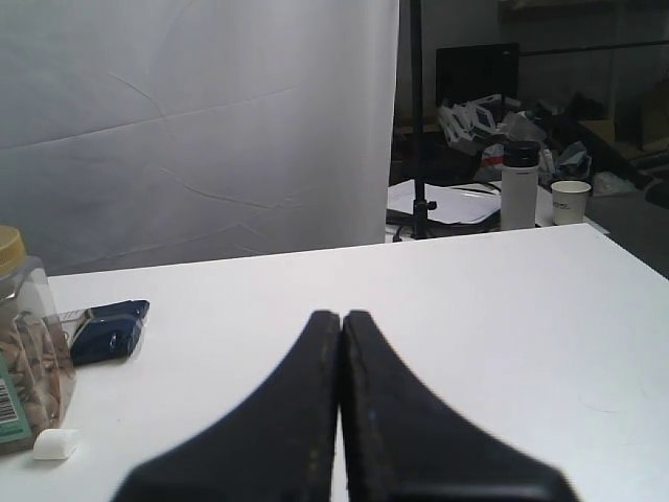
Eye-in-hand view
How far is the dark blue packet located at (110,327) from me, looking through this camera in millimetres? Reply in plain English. 528 millimetres or so.
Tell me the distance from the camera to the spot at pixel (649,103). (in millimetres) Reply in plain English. 3739 millimetres or so.
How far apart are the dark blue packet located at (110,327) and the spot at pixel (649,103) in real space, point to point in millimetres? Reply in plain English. It comes to 4195 millimetres.
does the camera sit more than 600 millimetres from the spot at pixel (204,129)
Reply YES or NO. YES
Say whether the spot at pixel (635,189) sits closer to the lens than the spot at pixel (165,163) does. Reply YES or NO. NO
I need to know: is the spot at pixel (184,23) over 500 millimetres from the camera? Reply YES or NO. YES
